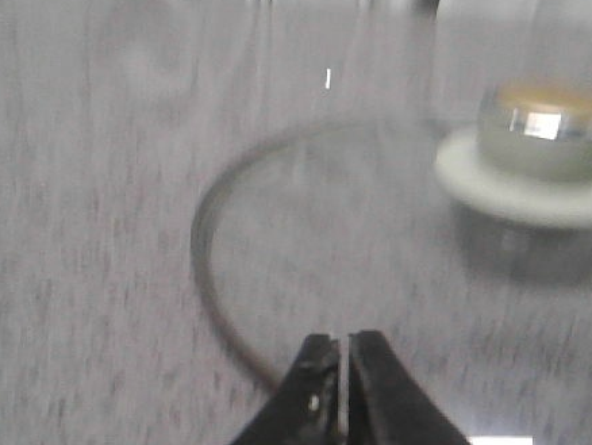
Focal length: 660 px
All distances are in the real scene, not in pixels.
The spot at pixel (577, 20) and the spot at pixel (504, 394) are 50.5 cm apart.
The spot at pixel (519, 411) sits 18.2 cm from the camera.
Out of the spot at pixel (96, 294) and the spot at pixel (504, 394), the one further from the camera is the spot at pixel (96, 294).
